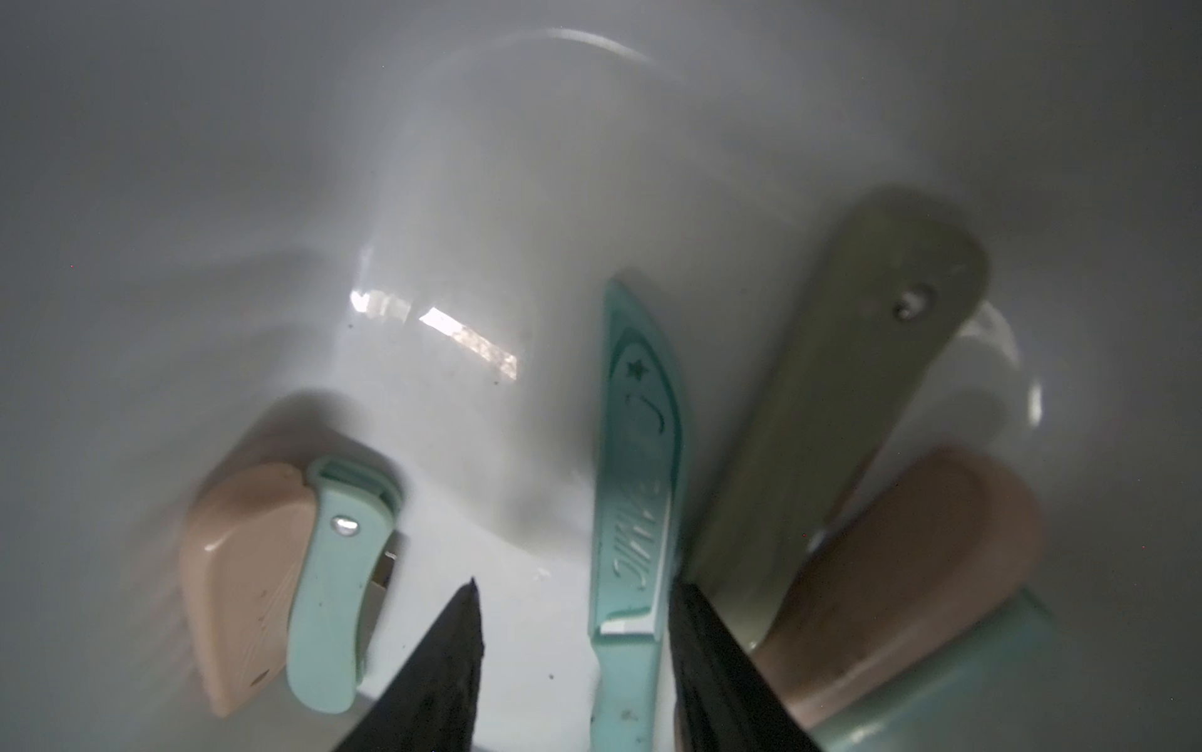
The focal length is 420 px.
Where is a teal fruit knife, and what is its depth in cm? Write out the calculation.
Pixel: (645, 427)
Opposite edges: (595, 516), (679, 520)
Apparent size = sqrt((679 - 595)**2 + (520 - 516)**2) = 84 px
Real size ~ 1.7 cm
Distance from the camera = focal length * real size / apparent size = 420 * 1.7 / 84 = 8.5 cm
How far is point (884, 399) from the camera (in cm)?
7.0
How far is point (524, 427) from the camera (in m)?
0.088
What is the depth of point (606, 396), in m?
0.077
